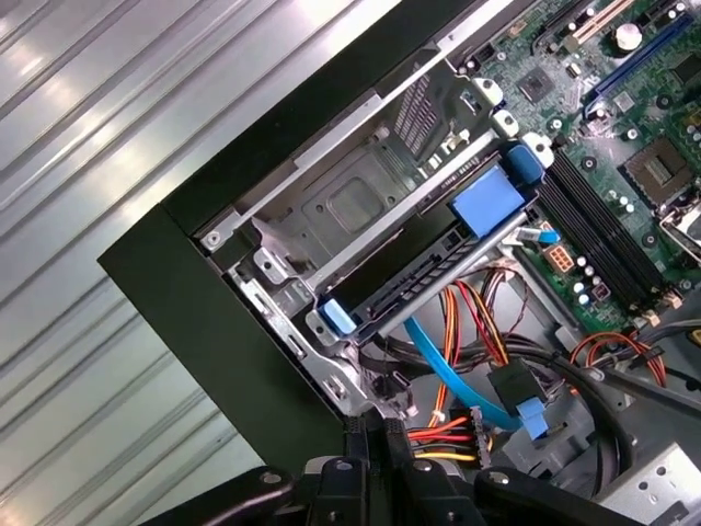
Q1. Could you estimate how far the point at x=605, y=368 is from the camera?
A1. ~0.313 metres

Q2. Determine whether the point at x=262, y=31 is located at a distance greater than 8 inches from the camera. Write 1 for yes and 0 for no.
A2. 1

